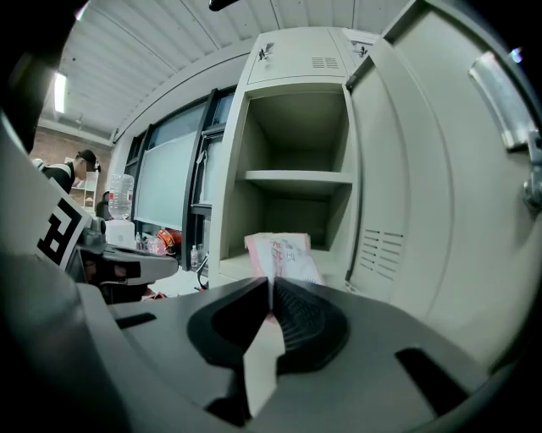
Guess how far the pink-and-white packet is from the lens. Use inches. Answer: around 5 inches
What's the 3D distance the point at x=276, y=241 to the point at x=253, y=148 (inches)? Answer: around 15 inches
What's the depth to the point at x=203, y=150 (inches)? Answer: around 46 inches
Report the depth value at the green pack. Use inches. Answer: not in the image
